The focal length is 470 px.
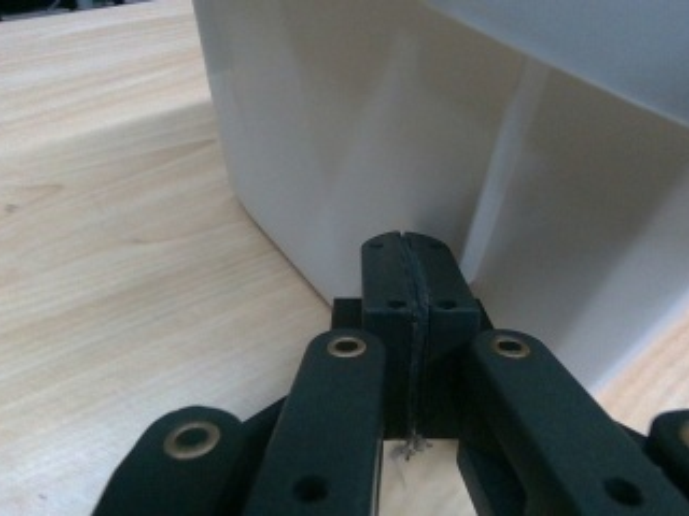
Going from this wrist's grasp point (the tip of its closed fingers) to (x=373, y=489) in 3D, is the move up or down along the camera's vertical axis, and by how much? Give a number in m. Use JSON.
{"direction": "down", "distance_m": 0.017}

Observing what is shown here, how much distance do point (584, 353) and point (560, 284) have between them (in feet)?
0.061

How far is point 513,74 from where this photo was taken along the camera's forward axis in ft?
0.228

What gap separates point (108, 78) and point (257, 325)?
0.205 meters

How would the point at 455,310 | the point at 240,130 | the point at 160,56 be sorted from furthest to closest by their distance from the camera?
the point at 160,56 > the point at 240,130 > the point at 455,310

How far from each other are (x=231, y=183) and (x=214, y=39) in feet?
0.203

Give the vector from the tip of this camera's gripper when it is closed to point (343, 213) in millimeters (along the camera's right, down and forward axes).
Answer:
(-13, -20, 18)

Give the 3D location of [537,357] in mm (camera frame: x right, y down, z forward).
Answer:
(29, 15, 70)

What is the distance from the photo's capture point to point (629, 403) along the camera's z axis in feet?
0.494

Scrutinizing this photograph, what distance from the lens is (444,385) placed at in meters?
0.080

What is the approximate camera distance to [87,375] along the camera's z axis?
15.1 cm

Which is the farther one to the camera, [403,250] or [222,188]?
[222,188]

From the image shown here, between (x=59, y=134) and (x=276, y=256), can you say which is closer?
(x=276, y=256)

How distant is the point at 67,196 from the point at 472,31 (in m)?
0.197

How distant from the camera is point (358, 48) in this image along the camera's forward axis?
90 mm

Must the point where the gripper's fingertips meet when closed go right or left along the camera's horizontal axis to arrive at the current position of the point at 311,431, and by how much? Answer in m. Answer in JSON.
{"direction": "left", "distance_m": 0.017}

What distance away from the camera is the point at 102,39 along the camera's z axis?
0.314 meters

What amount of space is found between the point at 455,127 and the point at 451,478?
0.101 meters

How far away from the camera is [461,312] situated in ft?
0.248

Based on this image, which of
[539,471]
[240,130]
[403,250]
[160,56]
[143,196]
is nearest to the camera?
[539,471]

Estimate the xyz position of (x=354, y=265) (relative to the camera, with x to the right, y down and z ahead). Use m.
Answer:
(0.003, 0.002, 0.143)

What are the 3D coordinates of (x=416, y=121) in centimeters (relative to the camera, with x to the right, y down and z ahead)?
(1.4, -2.6, 8.7)

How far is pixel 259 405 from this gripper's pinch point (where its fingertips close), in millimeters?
64

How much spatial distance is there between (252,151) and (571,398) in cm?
13.9

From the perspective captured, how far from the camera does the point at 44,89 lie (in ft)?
0.881

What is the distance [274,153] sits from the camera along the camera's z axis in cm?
15.7

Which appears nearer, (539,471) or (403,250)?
(539,471)
